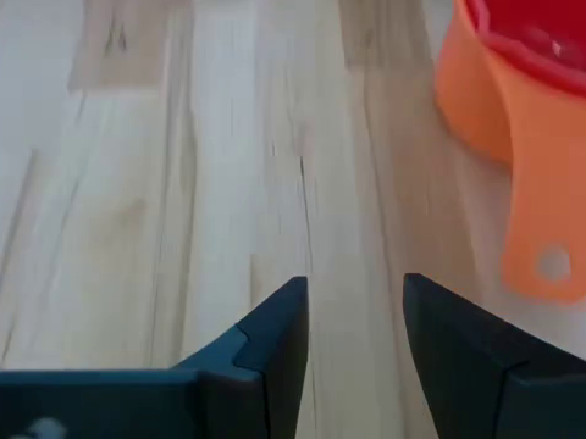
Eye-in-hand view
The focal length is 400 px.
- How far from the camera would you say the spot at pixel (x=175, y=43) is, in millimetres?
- 205 millimetres
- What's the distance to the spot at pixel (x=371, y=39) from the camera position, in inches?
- 7.9 inches
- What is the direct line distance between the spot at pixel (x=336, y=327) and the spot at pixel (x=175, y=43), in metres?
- 0.162 metres
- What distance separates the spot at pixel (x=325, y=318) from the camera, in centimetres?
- 14.3 centimetres
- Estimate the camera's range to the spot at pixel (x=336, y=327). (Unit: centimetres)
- 14.2 centimetres
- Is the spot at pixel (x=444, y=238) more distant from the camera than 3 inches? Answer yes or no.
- yes
